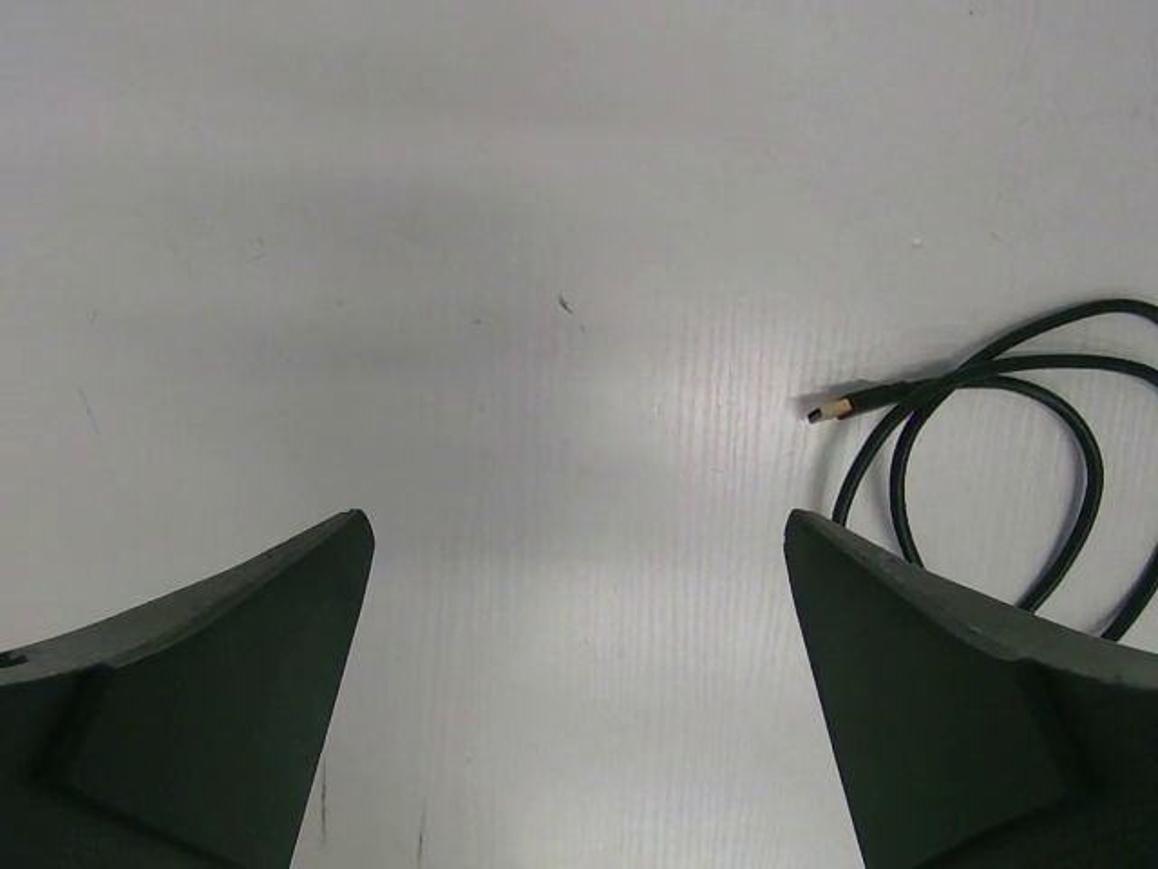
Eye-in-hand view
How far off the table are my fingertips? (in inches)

5.0 inches

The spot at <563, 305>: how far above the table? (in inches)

0.0 inches

